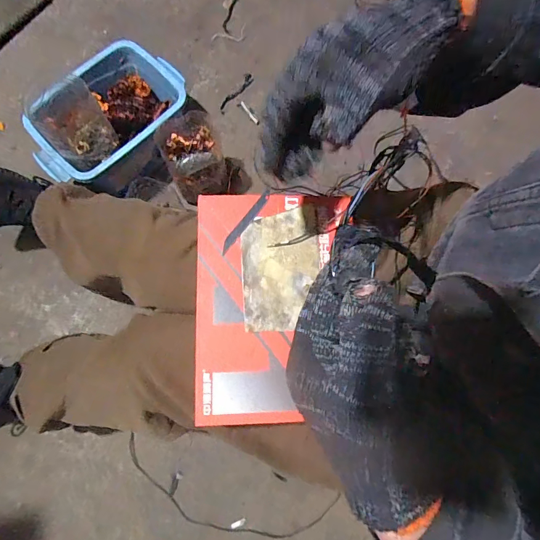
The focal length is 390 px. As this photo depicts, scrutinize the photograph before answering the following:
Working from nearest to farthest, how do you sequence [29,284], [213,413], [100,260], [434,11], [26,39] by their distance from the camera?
[434,11]
[213,413]
[100,260]
[29,284]
[26,39]

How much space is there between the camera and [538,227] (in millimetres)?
240

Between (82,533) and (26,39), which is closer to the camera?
(82,533)

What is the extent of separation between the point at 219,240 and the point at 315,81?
0.17 m

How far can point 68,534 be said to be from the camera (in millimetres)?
692

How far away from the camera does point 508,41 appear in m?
0.27

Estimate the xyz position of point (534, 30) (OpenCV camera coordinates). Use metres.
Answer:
(0.181, -0.164, 0.264)

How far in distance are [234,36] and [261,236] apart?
2.479 feet

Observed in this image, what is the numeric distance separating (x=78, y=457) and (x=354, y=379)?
2.394ft

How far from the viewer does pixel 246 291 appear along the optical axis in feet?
1.16

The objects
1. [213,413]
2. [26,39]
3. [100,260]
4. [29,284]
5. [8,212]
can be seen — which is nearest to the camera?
[213,413]

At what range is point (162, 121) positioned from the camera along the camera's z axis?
0.70 meters

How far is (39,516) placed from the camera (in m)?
0.70

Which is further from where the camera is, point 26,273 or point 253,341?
point 26,273

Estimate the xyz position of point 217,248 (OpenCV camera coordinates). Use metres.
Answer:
(-0.049, -0.020, 0.363)

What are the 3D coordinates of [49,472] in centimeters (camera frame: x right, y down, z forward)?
(-40.6, 37.3, 71.1)

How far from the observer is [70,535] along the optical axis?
2.267ft

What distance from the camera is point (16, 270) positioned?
2.603 feet

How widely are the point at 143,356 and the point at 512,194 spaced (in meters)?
0.34

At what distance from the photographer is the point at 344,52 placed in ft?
0.78

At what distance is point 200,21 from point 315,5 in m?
0.30

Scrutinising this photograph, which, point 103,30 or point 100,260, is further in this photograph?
point 103,30

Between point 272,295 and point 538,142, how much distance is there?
0.74m
